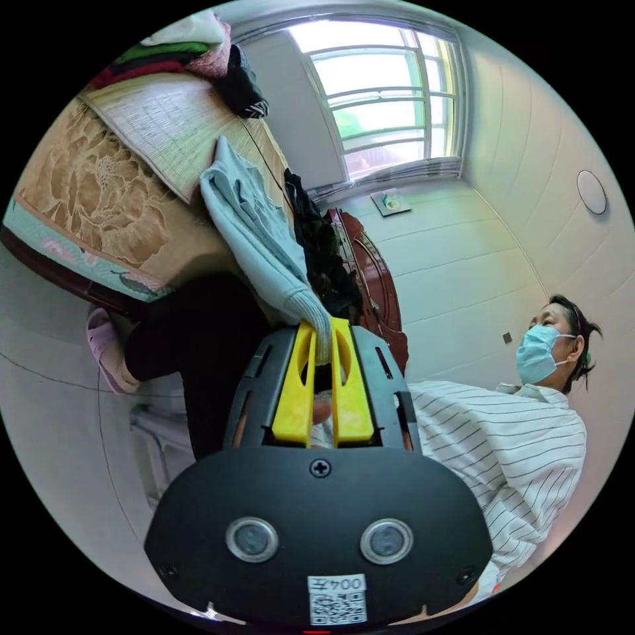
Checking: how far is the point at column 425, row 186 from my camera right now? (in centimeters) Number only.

289.4

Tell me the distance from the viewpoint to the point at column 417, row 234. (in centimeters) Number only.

274.5

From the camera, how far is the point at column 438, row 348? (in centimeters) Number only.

224.7

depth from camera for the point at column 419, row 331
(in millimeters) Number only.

2396

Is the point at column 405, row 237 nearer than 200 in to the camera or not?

yes

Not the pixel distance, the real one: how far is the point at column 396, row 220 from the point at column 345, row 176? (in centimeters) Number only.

135.1

